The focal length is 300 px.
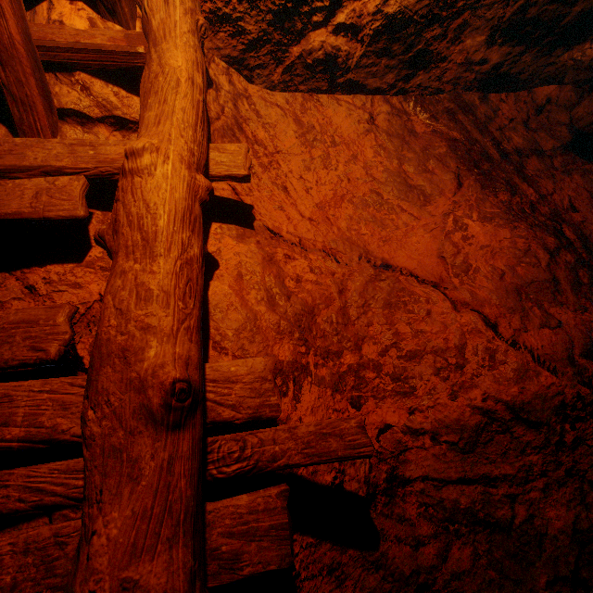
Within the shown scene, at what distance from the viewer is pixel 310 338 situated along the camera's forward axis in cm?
174

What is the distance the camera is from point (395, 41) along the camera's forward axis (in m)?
2.44

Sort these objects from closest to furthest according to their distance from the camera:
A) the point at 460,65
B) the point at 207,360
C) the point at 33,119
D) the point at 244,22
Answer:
the point at 207,360
the point at 33,119
the point at 244,22
the point at 460,65

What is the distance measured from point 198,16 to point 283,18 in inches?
27.5

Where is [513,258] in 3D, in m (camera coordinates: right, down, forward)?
(1.60, -0.28, 2.19)

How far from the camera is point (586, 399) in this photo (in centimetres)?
179

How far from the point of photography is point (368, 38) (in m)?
2.39

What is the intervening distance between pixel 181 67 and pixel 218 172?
557mm

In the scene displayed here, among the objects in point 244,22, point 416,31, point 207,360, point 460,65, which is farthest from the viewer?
point 460,65

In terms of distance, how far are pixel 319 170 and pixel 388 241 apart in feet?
2.82

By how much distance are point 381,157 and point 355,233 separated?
888 millimetres

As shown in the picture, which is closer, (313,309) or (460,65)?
(313,309)

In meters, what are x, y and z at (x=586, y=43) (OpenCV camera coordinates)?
(2.61, -2.28, 2.67)

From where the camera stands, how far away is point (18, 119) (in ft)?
5.37

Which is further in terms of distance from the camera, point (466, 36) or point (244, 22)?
point (466, 36)

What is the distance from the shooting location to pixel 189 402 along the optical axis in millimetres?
945

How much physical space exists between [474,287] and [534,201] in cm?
123

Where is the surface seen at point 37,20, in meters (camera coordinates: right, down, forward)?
(-1.56, -1.66, 1.79)

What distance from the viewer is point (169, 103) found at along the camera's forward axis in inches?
57.3

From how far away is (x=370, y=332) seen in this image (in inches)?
74.5

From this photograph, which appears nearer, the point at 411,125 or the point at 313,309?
the point at 313,309

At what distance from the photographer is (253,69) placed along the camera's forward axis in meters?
2.50

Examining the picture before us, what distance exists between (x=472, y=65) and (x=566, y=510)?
11.4 ft
